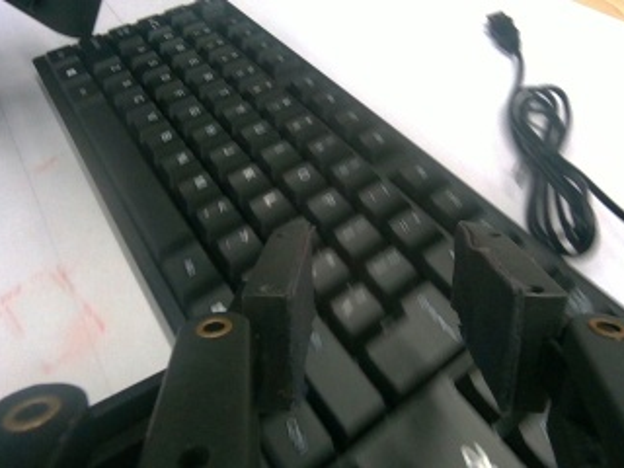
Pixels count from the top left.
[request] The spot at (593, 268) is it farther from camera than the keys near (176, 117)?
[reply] no
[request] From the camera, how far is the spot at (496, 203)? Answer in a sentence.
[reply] The estimated depth of the spot at (496, 203) from the camera is 193 mm.
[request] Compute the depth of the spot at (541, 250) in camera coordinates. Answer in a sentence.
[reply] The estimated depth of the spot at (541, 250) from the camera is 148 mm.
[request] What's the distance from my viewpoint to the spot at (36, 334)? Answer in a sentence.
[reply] The camera depth at the spot at (36, 334) is 169 mm.
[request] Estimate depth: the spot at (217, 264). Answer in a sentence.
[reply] From the viewpoint of this photo, the spot at (217, 264) is 165 mm away.
